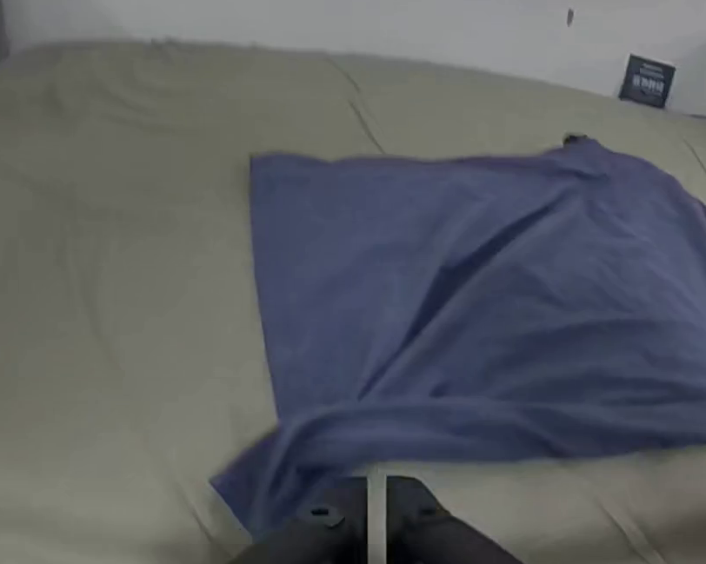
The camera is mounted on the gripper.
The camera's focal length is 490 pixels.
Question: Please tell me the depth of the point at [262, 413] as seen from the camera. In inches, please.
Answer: 11.9 inches

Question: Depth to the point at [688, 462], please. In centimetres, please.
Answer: 29.0 centimetres

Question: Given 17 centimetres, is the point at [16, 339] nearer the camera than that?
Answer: No

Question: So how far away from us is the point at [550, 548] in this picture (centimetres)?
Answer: 24.8 centimetres

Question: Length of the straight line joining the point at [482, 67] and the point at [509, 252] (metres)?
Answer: 0.980 metres

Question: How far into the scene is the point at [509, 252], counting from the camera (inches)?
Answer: 17.5 inches

